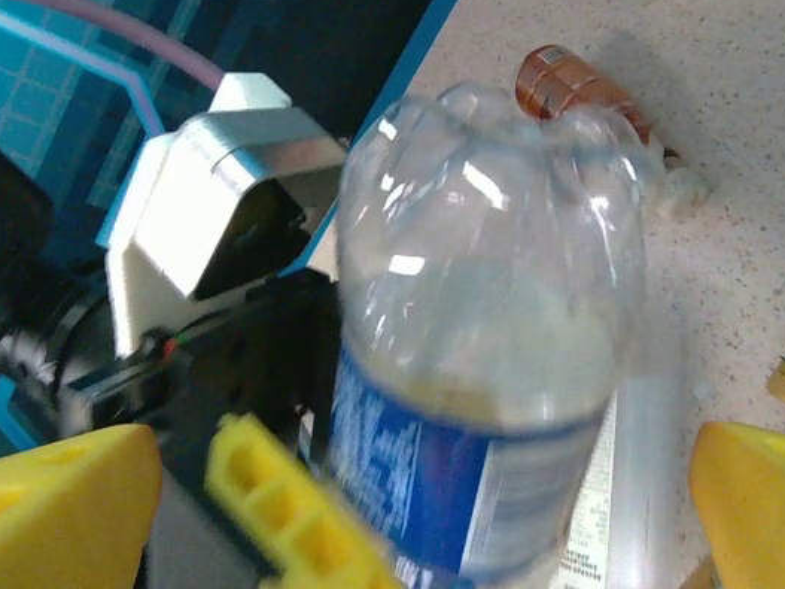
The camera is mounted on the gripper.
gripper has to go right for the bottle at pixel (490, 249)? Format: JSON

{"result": true}

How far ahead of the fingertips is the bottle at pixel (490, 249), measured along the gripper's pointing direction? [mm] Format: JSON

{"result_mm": 11}

